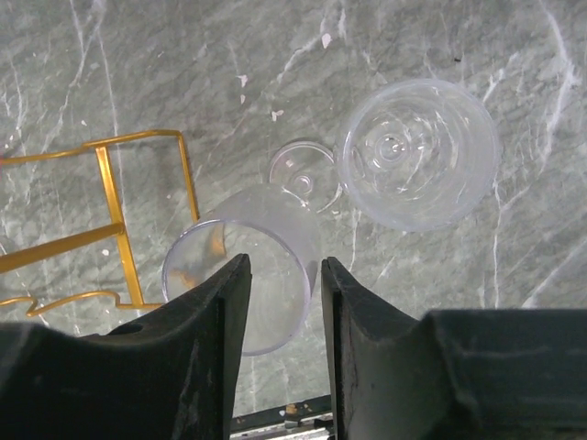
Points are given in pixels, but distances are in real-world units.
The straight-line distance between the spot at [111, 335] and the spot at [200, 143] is 28.4 cm.
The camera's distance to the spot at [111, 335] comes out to 7.0 cm.
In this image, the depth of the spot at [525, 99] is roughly 28.6 cm.
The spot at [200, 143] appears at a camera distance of 33.3 cm.
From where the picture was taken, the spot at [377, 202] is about 31.6 cm away.
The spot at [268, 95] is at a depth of 31.4 cm.
